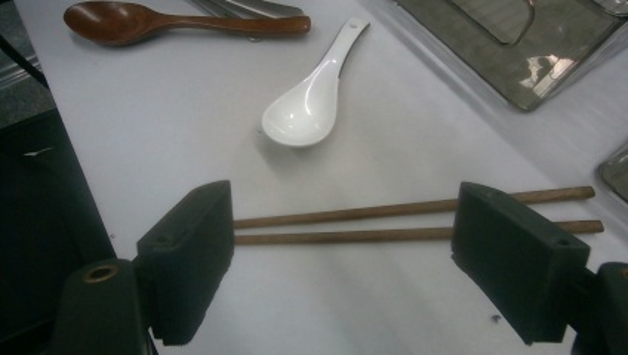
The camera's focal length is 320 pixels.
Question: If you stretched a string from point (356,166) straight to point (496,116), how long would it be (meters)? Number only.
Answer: 0.103

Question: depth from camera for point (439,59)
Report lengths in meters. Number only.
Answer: 0.235

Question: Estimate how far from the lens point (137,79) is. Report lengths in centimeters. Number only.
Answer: 23.3

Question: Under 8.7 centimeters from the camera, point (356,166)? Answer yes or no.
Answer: No.

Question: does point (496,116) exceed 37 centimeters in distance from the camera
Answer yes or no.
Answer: No.

